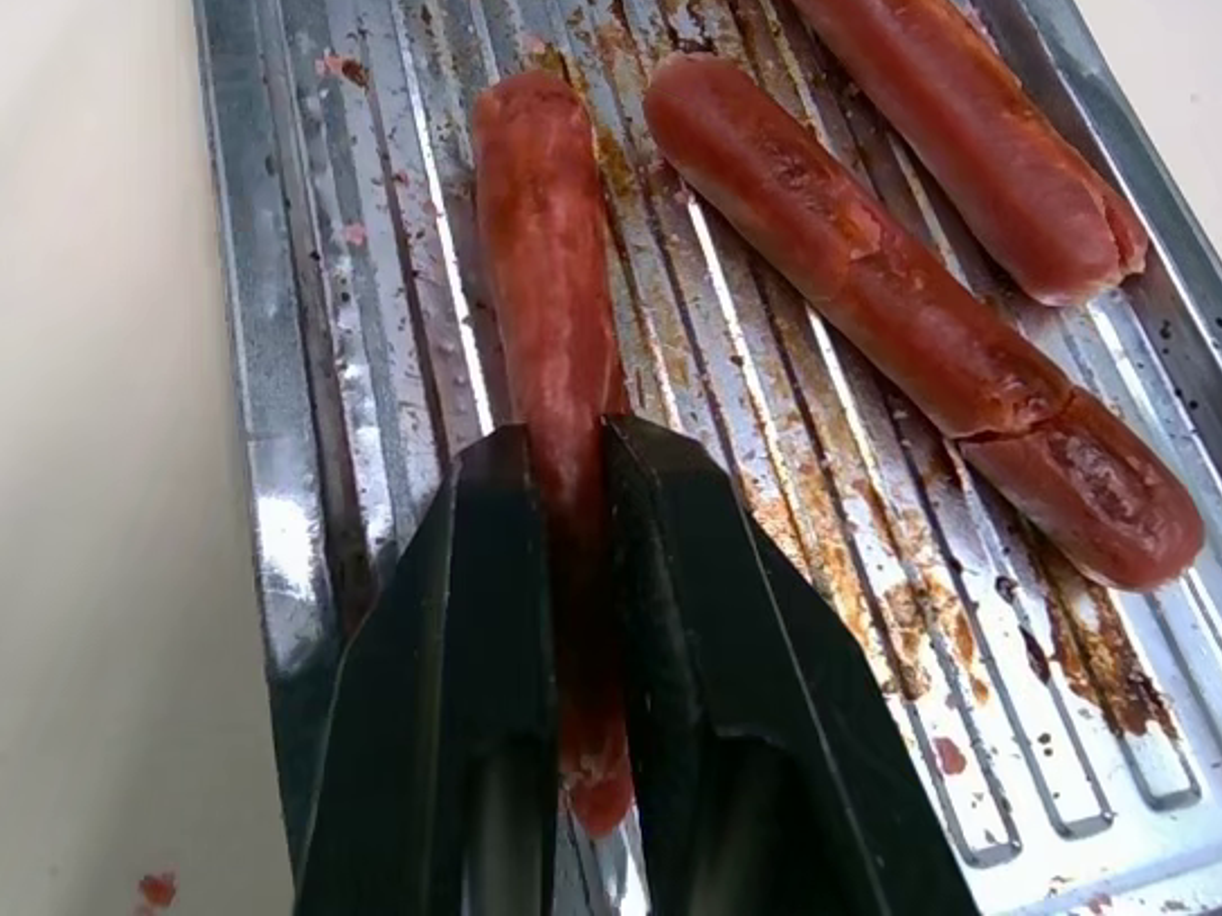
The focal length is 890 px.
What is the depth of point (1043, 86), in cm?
14.1
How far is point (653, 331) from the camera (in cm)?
12.4
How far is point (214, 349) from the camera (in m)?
0.124
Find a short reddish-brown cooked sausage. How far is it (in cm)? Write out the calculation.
Location: (543, 201)
Opposite edges: (526, 75), (610, 829)
Size in pixels = √((610 − 526)² + (829 − 75)²) = 759 px
Real size ≈ 8.4 cm
Distance = focal length × real size / size in pixels = 890 × 8.4 / 759 = 9.8 cm
